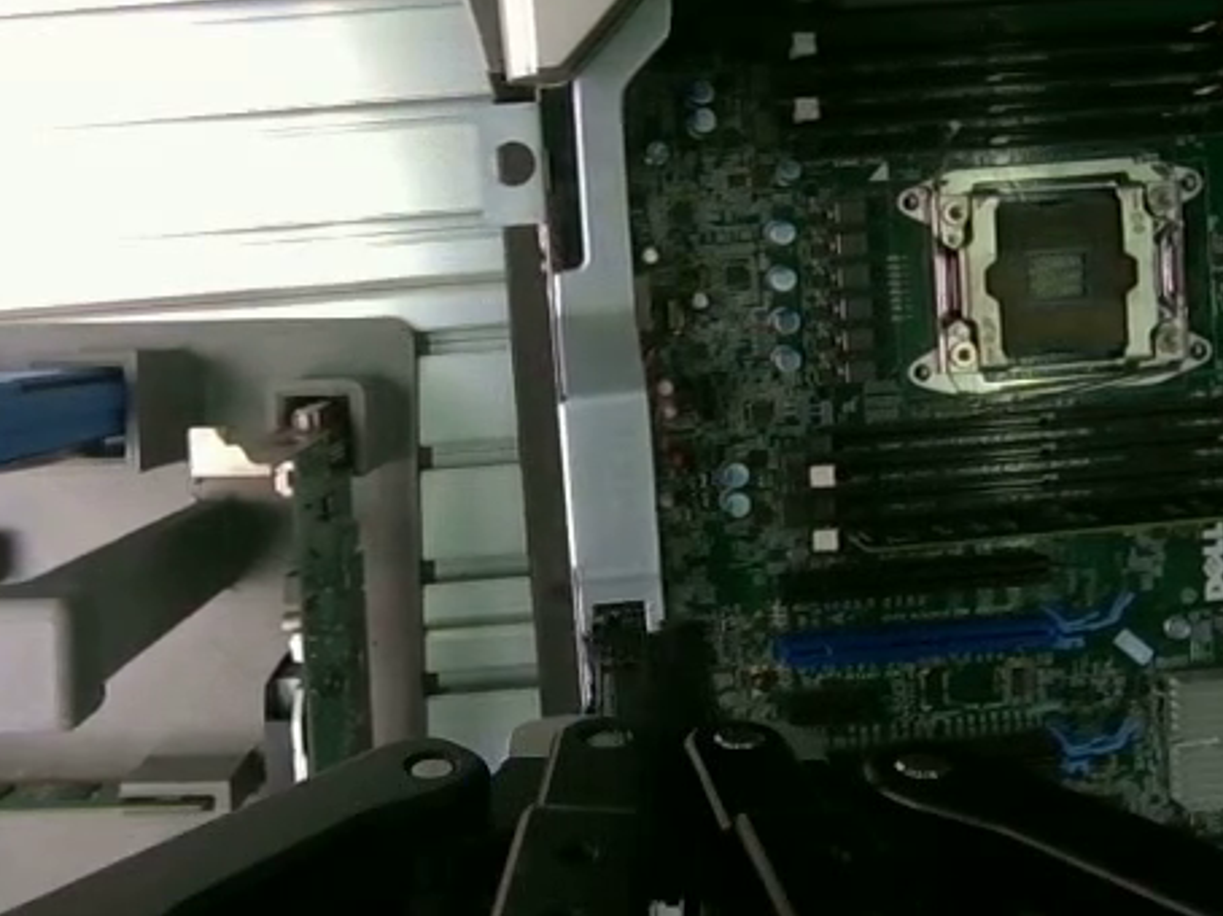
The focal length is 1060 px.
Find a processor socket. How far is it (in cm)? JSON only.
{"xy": [1057, 257], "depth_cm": 34.7}
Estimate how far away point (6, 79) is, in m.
0.365
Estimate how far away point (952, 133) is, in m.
0.345
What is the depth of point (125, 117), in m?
0.365
